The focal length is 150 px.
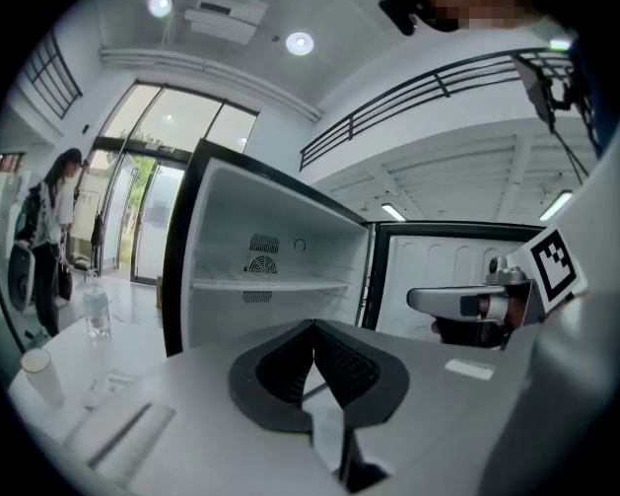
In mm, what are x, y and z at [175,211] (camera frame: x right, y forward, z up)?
(-141, 123, 38)

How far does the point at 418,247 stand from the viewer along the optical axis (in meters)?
0.292

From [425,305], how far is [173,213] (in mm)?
287

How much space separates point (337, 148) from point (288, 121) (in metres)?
2.057

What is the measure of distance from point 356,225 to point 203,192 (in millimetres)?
312

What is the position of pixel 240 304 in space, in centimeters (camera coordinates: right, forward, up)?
(-19.1, 37.2, -15.4)

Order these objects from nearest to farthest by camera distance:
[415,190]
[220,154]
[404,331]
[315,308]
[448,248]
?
[220,154]
[448,248]
[404,331]
[315,308]
[415,190]

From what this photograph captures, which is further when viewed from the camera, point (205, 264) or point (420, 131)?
point (420, 131)

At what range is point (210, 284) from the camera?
7.16 inches

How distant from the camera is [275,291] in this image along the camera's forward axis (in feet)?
1.459

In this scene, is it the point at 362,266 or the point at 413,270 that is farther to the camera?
the point at 362,266

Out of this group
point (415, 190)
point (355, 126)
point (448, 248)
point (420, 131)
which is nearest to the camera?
point (448, 248)

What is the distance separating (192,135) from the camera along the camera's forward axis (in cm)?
221.0

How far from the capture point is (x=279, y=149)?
305.4 centimetres

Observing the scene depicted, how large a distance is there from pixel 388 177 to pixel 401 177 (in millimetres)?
244

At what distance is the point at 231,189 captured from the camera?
0.201 meters

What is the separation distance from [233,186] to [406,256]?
372 mm

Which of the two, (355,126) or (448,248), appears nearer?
(448,248)

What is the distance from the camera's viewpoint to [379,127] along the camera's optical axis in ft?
5.068

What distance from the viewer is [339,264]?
43.0 centimetres

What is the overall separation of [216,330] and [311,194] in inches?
16.02

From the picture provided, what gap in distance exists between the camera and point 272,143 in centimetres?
295.7

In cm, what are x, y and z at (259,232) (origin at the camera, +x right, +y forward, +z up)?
(-13.9, 39.9, 4.4)
